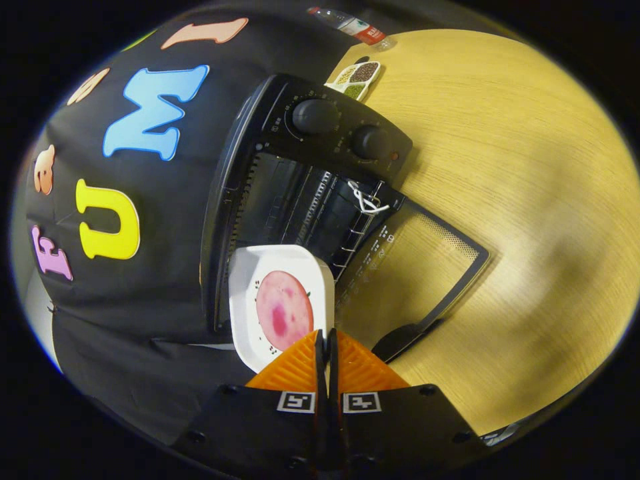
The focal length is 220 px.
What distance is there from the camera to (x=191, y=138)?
0.487m

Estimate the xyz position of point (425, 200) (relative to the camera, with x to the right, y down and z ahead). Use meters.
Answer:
(0.117, -0.053, 0.223)

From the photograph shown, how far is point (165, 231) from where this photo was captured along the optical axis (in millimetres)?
600

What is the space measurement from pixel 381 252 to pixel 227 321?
0.238m

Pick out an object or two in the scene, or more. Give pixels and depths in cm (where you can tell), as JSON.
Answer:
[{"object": "black toaster oven", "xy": [300, 193]}, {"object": "wire rack", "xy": [327, 214]}, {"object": "white square plastic plate", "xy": [247, 293], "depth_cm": 22.3}, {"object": "light wood-grain tabletop", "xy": [520, 200]}, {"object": "red label", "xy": [360, 28]}]

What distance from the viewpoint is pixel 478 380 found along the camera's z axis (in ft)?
0.414

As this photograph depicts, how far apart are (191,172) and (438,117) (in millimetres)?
637

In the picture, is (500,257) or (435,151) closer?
(500,257)

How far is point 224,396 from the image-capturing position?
0.178 feet

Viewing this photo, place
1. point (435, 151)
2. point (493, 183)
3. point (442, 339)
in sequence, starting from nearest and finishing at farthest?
point (493, 183)
point (442, 339)
point (435, 151)

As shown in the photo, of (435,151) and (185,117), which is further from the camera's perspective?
(185,117)

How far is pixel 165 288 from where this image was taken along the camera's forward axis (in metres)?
0.691

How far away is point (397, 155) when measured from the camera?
0.683ft

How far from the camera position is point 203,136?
50.0 centimetres

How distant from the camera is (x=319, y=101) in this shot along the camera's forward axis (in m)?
0.131

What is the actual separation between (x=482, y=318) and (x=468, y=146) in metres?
0.203

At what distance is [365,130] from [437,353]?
265mm

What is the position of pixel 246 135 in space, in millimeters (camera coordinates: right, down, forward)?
(-57, -92, 143)
